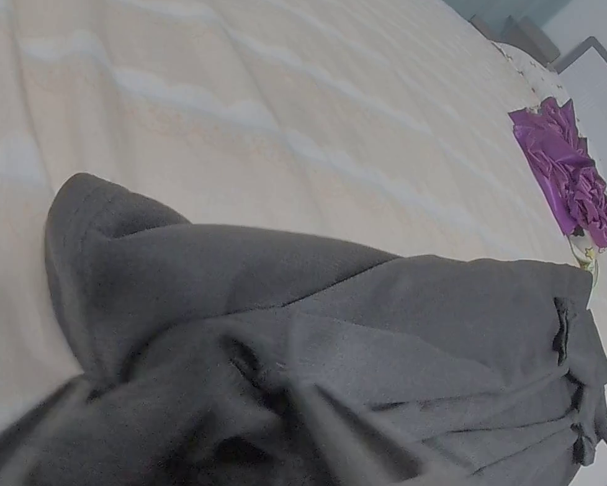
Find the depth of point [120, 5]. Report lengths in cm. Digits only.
12.4
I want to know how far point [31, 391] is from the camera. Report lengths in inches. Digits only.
2.3
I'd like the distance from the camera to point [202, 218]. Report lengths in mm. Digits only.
112
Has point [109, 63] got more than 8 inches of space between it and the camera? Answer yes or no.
no
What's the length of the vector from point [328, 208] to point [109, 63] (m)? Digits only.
0.119
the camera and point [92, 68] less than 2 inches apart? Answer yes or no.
no
